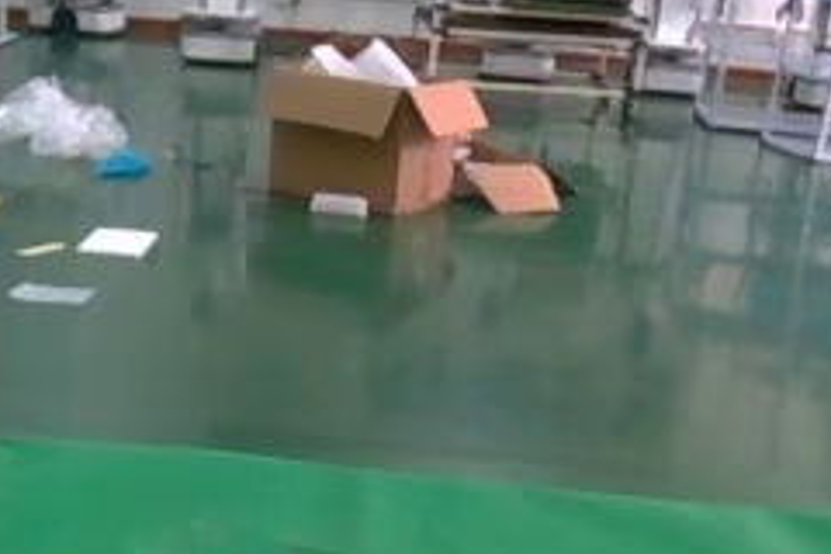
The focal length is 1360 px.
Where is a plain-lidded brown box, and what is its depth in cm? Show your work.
Pixel: (358, 136)
Opposite edges: (271, 135), (454, 151)
Span in the image = √((454 - 271)² + (151 - 135)²) = 184 px
True span ≈ 55.8 cm
Depth = focal length × true span / span in the image = 1360 × 55.8 / 184 = 412.4 cm
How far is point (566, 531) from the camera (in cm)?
70.6
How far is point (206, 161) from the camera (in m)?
4.45
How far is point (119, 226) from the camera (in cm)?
379.6
